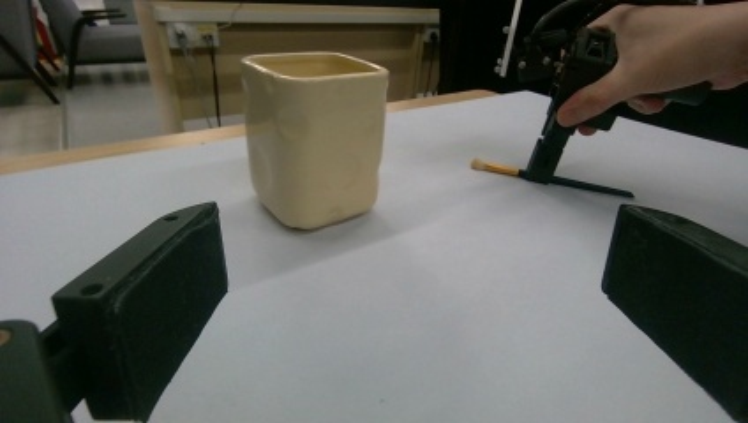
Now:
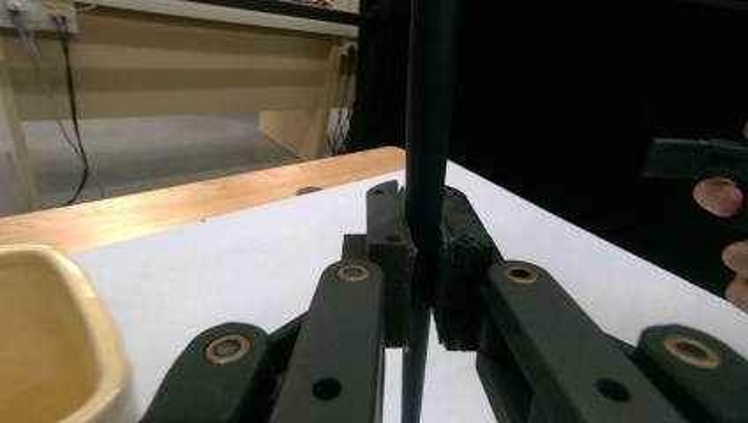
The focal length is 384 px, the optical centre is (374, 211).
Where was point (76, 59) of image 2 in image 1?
[220, 67]
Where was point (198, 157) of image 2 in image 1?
hidden
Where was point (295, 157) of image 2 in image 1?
hidden
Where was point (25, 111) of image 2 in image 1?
[185, 113]
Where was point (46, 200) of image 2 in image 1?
hidden
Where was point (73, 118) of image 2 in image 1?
[217, 116]
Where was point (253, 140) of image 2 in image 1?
hidden
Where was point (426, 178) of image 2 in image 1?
moved
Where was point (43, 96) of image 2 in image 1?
[197, 99]
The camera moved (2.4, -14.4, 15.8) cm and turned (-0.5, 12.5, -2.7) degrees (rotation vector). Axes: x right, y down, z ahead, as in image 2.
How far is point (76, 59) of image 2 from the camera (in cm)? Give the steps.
Same point in image 1: (220, 67)
Lens distortion: small
Corrected for the turn = (220, 67) rotated by (0.5, -12.5, 2.7) degrees = (119, 35)
Parallax in x = 119 - 76 = 43 px
Pixels from centre = 119 - 374 = -255 px
Depth = (focal length * move right - pixels from centre * move ahead) / parallax = (384 * 2.4 - (-255) * 15.8) / 43 = (921.6 - (-4029)) / 43 = 4950.6 / 43 = 115.1 cm
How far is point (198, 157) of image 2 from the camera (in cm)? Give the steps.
Same point in image 1: hidden, so can't triangulate
Estimated depth ~ 187.4 cm
